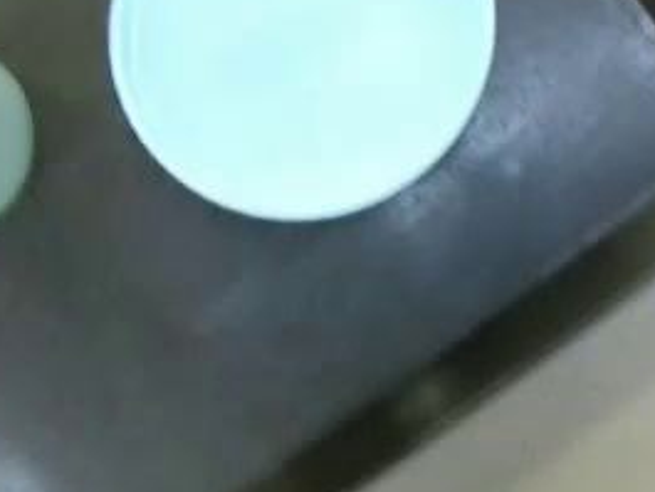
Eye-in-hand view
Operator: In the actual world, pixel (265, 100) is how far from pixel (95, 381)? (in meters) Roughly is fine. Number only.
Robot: 0.14
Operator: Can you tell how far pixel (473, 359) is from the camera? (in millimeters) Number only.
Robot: 297
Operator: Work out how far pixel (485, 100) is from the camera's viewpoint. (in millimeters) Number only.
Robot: 296
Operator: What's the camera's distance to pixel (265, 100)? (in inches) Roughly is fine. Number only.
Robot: 10
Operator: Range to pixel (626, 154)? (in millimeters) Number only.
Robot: 291
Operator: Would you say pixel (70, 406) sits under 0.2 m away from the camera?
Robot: no
